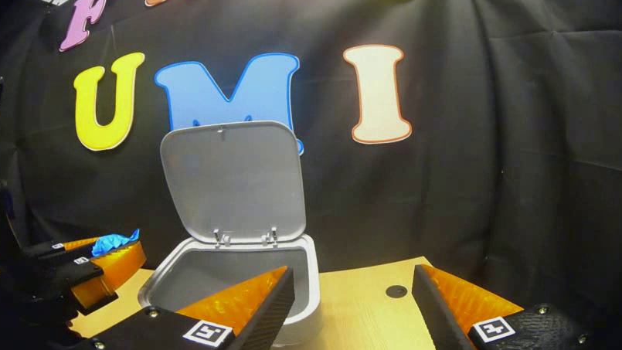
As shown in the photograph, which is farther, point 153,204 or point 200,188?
point 153,204

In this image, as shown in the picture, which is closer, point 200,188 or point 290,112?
point 200,188

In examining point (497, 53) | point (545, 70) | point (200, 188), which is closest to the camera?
point (200, 188)

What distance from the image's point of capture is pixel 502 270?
1.864 feet

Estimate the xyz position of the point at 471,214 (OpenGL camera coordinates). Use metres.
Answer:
(0.489, -0.146, -0.637)

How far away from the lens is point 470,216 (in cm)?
63.8

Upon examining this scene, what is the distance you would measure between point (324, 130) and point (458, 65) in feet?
1.508

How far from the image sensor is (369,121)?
588 millimetres

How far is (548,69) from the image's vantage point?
0.370 meters

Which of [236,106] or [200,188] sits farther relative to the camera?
[236,106]

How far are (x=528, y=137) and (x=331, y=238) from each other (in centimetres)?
64.7

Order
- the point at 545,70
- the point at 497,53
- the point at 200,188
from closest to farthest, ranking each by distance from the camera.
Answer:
1. the point at 200,188
2. the point at 545,70
3. the point at 497,53

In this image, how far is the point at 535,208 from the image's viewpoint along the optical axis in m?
0.476

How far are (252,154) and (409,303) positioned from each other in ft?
1.581

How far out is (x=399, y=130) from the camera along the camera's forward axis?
60.0cm

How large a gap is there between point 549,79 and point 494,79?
19.4 centimetres

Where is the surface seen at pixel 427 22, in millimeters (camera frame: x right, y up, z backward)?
(325, 522, -543)

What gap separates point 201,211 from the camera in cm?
35.1

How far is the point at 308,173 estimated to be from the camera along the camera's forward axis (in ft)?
1.961

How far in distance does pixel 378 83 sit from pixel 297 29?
0.871 ft

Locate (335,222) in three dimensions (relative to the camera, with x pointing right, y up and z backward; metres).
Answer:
(0.062, -0.139, -0.629)

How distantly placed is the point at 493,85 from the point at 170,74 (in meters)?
0.919

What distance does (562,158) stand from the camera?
1.279ft
